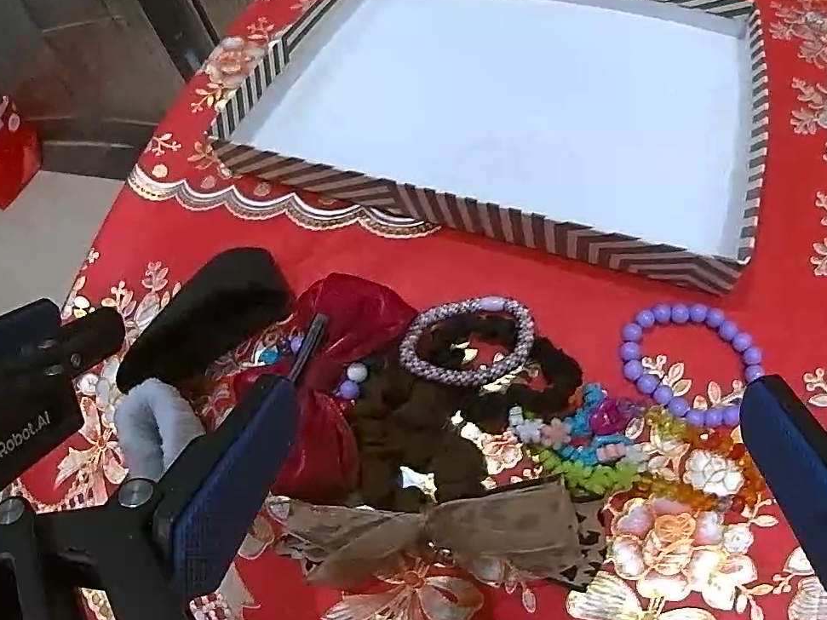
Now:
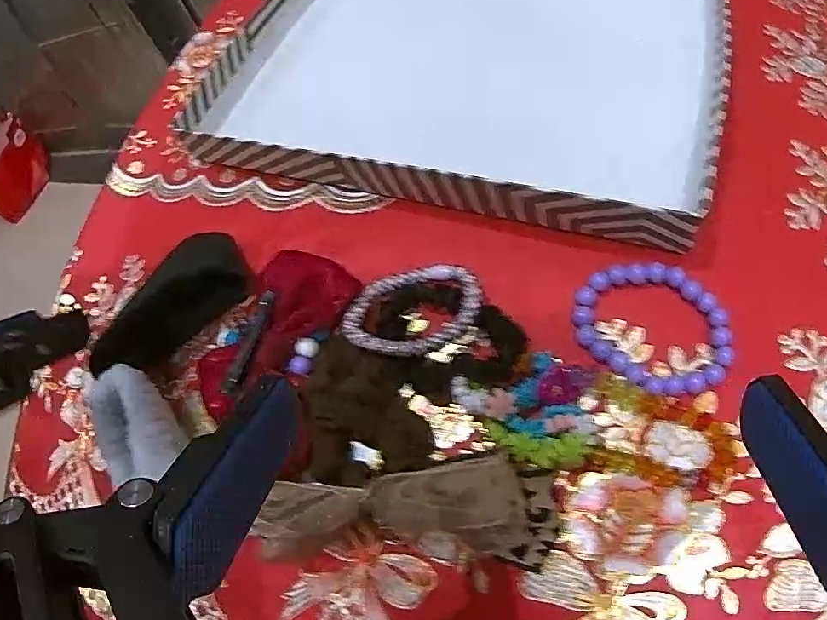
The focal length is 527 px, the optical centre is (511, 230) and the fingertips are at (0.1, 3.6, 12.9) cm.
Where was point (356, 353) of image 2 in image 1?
[411, 380]
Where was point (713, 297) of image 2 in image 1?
[748, 337]
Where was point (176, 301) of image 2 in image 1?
[212, 316]
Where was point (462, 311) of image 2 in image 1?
[518, 343]
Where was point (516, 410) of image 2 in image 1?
[570, 440]
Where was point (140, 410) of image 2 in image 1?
[173, 427]
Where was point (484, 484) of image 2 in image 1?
[541, 510]
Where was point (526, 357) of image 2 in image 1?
[580, 389]
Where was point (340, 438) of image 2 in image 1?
[391, 463]
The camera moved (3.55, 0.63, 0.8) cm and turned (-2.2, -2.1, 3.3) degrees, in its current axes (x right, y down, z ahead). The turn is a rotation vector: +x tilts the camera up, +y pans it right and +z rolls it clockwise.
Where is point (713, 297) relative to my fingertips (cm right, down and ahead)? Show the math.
In image 1: (748, 337)
Lens distortion: too large to triangulate
Estimated depth ≈ 22.4 cm
Right of the camera ≈ 9.1 cm
Down from the camera ≈ 3.1 cm
Offset = (right, down, depth) − fingertips = (9.1, 3.1, 22.4) − (0.1, 3.6, 12.9) = (9.0, -0.5, 9.5) cm
Between the fingers? no
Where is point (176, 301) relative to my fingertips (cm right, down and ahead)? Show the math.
In image 1: (212, 316)
Lens distortion: too large to triangulate
Estimated depth ≈ 23.4 cm
Right of the camera ≈ -17.6 cm
Down from the camera ≈ 3.8 cm
Offset = (right, down, depth) − fingertips = (-17.6, 3.8, 23.4) − (0.1, 3.6, 12.9) = (-17.7, 0.2, 10.5) cm
Between the fingers? no
